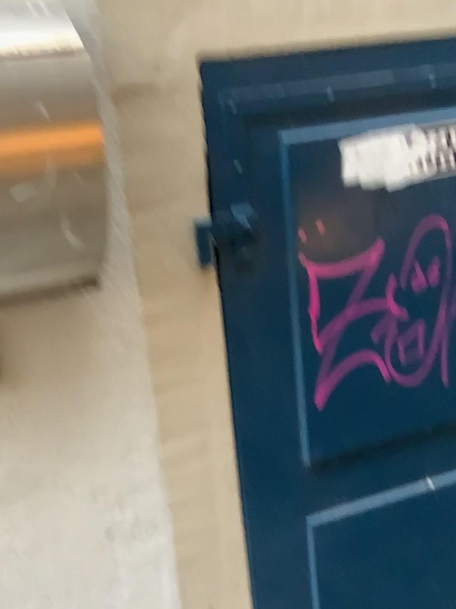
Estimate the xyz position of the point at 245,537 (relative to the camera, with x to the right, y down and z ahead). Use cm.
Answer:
(3, 35, 130)

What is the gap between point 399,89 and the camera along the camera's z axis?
128cm

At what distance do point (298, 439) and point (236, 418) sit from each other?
0.11m

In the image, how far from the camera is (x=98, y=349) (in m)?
1.14

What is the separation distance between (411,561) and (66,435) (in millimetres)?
658

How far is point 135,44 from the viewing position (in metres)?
1.10

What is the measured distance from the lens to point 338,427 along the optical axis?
1329mm

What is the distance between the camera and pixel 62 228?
100cm

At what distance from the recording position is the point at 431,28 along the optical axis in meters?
1.29

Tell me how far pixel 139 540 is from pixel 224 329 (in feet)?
1.07

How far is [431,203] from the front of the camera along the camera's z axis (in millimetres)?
1334

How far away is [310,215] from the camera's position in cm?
124

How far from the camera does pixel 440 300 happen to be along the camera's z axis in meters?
1.37

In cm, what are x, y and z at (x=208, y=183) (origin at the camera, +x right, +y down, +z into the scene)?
(-3, -16, 117)

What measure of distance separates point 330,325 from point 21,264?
487 mm

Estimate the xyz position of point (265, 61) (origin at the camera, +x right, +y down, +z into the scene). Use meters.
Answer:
(0.05, -0.32, 1.18)
